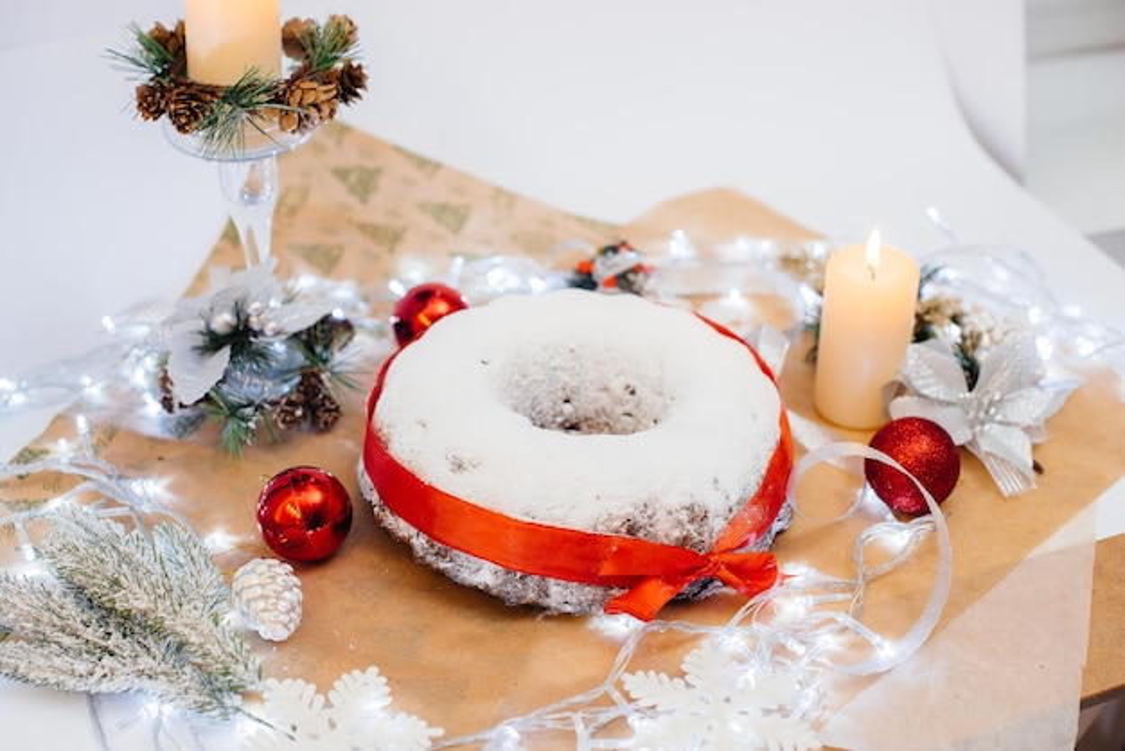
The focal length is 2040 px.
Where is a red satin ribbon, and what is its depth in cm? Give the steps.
Location: (586, 548)
Edge pixels: (381, 498), (773, 559)
Span in the image = √((773 - 381)² + (559 - 498)²) = 397 px
Real span ≈ 23.3 cm
Distance = focal length × real span / span in the image = 2040 × 23.3 / 397 = 119.7 cm
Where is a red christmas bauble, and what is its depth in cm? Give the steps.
Location: (915, 460)
Edge pixels: (899, 512), (928, 421)
Span in the image = √((928 - 899)² + (512 - 421)²) = 96 px
Real span ≈ 6.1 cm
Distance = focal length × real span / span in the image = 2040 × 6.1 / 96 = 129.6 cm
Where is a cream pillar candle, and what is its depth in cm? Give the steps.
Location: (863, 331)
Edge pixels: (843, 426), (877, 232)
Span in the image = √((877 - 843)² + (426 - 232)²) = 197 px
Real span ≈ 13.3 cm
Distance = focal length × real span / span in the image = 2040 × 13.3 / 197 = 137.7 cm
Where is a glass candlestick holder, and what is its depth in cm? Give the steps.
Location: (247, 178)
Edge pixels: (245, 126), (268, 256)
Span in the image = √((268 - 245)² + (256 - 126)²) = 132 px
Real span ≈ 8.9 cm
Distance = focal length × real span / span in the image = 2040 × 8.9 / 132 = 137.5 cm
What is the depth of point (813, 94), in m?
1.825
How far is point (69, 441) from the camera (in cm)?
139.1
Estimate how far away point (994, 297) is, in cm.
154.4
